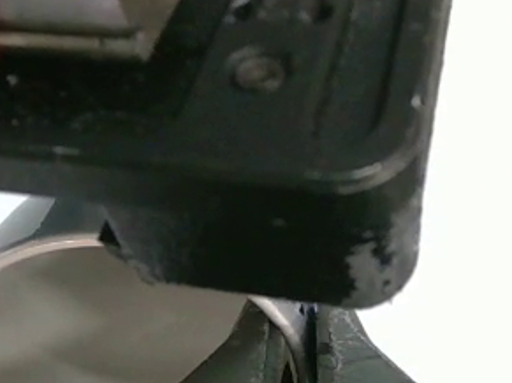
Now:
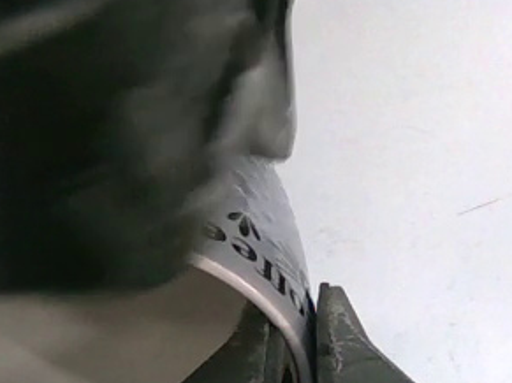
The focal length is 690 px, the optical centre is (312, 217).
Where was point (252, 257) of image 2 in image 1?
moved
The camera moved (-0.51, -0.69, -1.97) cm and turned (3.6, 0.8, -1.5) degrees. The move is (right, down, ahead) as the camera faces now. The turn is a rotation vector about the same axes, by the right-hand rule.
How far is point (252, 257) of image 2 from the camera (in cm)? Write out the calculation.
In image 1: it moved, so can't triangulate
Estimated depth ≈ 12.1 cm
